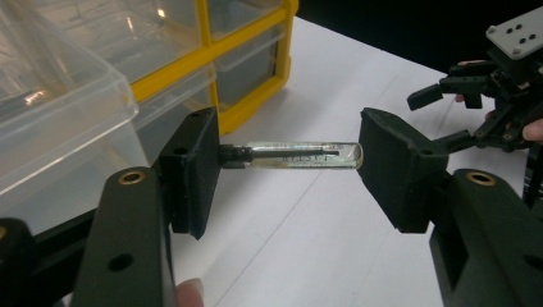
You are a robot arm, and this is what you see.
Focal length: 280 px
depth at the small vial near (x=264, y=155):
4 inches
